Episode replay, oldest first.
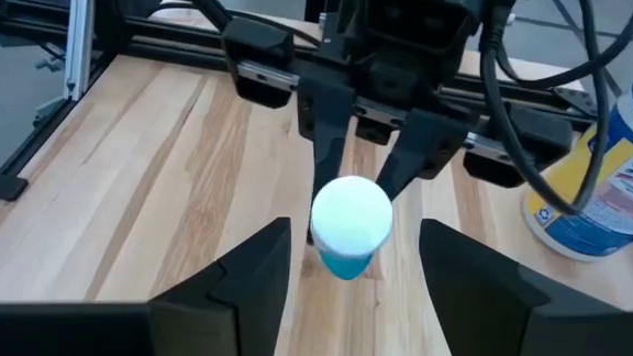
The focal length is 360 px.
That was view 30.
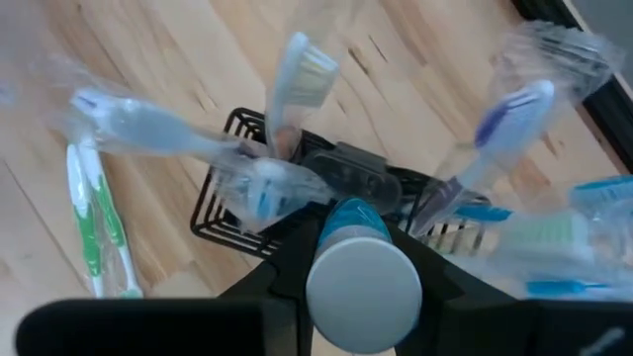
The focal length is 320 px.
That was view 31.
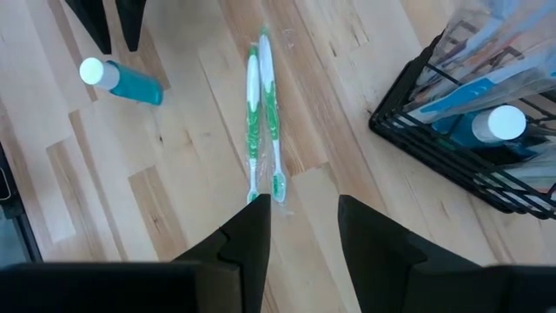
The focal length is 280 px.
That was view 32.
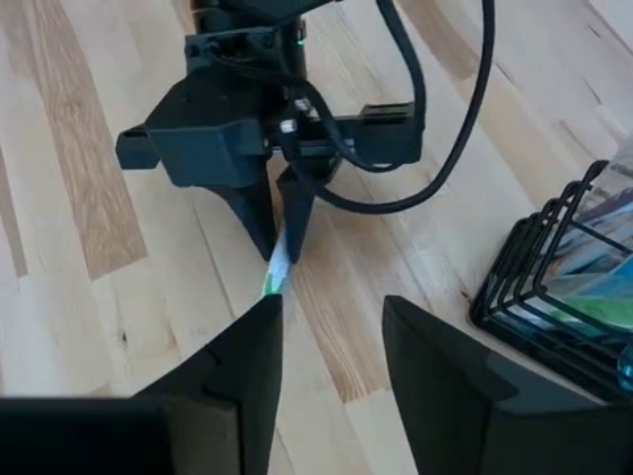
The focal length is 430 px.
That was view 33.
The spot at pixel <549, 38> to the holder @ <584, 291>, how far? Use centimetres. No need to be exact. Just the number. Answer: 24
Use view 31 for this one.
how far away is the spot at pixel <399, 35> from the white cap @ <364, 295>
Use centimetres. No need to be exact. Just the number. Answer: 27
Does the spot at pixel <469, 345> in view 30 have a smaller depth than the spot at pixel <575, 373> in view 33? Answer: Yep.
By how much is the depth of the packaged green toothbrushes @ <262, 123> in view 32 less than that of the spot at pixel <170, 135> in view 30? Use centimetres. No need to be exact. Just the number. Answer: 15
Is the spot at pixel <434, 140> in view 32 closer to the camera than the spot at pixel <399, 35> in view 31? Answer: Yep.
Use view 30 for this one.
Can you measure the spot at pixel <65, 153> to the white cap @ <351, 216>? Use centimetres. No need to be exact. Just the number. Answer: 44
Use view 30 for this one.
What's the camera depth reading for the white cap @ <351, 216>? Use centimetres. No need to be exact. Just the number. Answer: 10
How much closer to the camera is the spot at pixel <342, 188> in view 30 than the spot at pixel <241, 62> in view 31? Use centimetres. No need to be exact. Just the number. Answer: 18
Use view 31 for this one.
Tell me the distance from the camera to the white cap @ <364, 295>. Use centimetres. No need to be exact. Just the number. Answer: 7
